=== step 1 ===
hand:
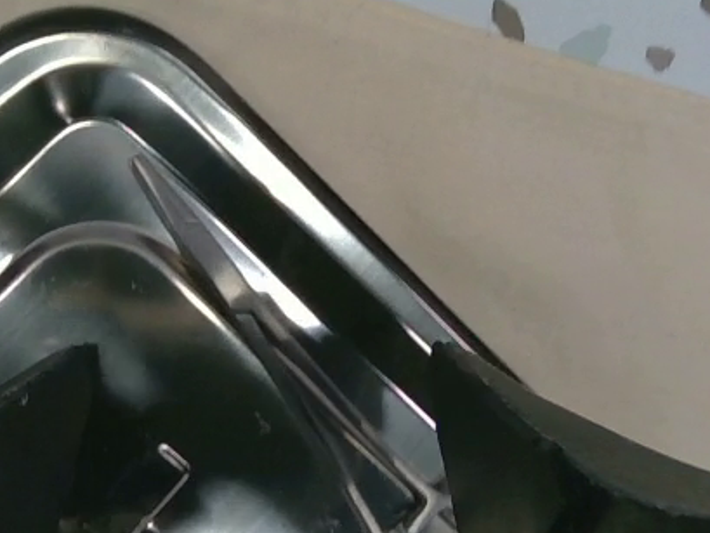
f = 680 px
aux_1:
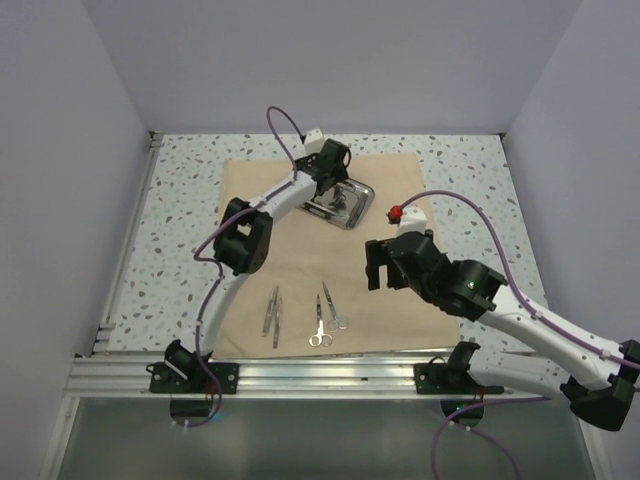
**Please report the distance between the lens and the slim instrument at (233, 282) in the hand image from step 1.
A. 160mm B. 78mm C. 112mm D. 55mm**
A

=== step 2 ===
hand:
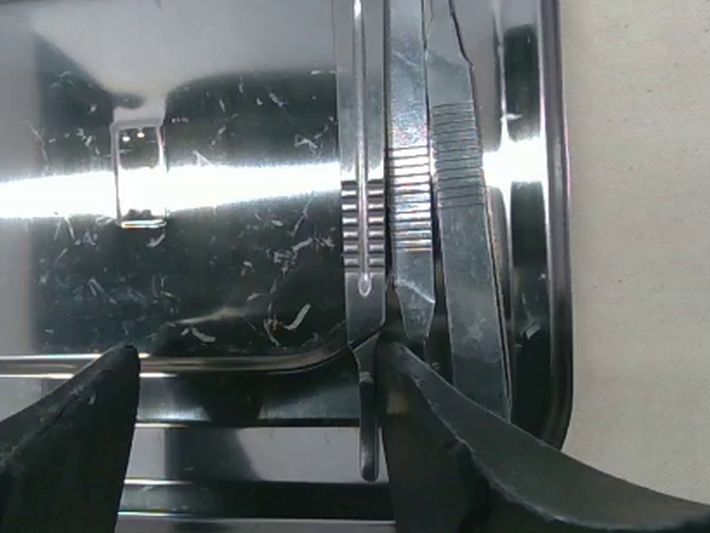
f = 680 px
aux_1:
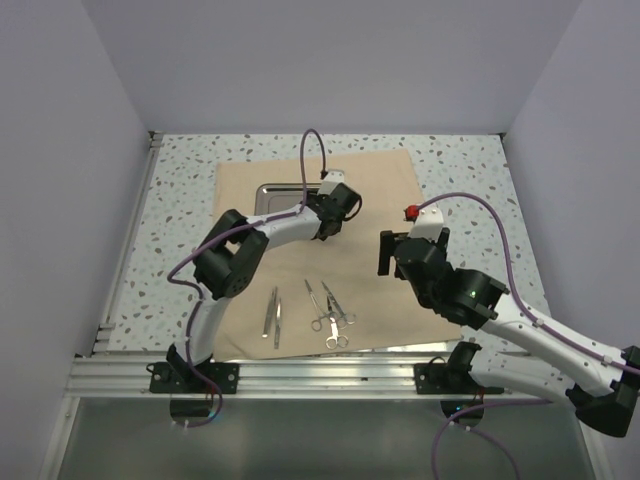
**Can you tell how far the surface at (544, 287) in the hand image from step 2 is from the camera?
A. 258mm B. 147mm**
B

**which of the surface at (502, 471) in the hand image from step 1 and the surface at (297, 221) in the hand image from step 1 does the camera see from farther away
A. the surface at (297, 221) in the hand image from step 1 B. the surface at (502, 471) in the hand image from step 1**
A

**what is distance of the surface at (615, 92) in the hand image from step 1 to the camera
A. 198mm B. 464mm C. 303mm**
A

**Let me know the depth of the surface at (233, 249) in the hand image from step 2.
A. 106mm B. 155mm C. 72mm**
B

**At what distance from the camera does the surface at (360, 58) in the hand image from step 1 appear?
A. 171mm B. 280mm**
A

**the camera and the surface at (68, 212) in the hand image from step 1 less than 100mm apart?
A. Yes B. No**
B

